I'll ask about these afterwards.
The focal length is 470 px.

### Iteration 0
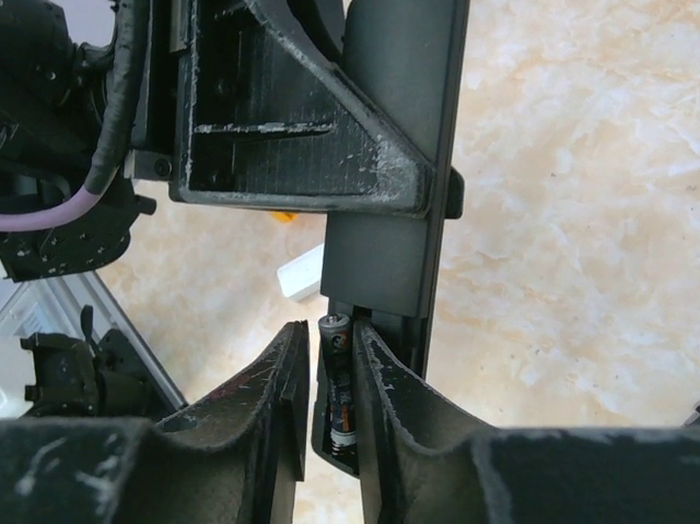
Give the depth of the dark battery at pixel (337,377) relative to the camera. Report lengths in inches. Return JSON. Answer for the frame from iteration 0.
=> {"answer_in": 5.7}
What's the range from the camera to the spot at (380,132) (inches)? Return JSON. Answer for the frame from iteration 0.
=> {"answer_in": 4.9}

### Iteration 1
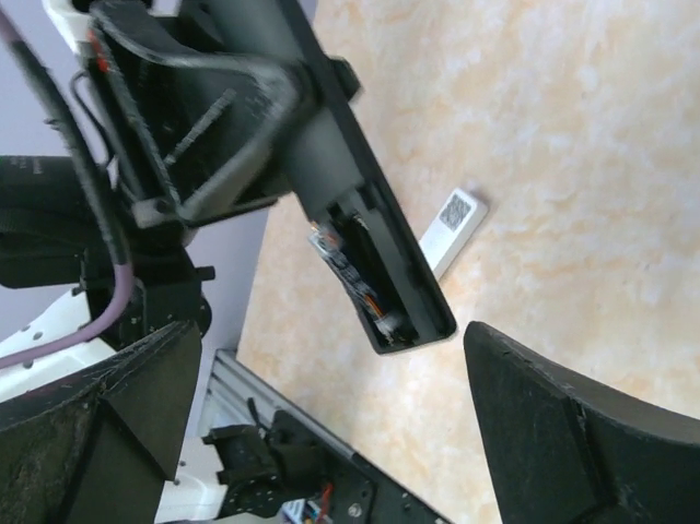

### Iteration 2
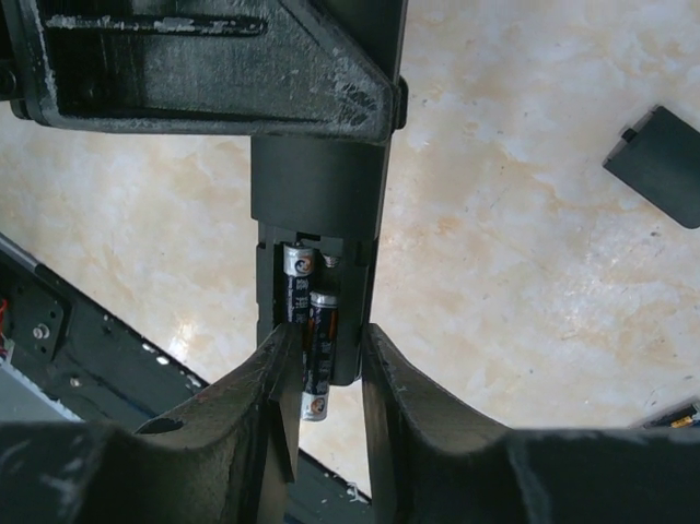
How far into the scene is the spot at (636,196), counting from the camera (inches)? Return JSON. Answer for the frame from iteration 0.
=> {"answer_in": 15.1}
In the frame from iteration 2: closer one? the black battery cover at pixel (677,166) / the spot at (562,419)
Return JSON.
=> {"answer": "black battery cover at pixel (677,166)"}
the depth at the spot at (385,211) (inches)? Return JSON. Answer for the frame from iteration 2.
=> {"answer_in": 11.8}
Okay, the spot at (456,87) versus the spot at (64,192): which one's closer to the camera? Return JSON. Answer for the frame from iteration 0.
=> {"answer": "spot at (456,87)"}
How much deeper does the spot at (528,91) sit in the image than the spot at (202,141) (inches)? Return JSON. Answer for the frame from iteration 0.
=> {"answer_in": 11.7}
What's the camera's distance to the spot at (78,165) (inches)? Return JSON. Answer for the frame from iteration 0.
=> {"answer_in": 9.1}
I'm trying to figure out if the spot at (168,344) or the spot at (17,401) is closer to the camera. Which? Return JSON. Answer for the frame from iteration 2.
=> {"answer": "spot at (168,344)"}
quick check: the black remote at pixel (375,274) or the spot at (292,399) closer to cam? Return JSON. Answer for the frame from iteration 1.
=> {"answer": "black remote at pixel (375,274)"}
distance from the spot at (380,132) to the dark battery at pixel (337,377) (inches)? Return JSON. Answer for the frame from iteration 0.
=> {"answer_in": 2.9}
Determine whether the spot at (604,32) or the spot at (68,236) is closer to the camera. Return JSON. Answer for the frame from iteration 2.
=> {"answer": "spot at (604,32)"}
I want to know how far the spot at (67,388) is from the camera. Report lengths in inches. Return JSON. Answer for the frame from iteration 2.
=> {"answer_in": 16.7}
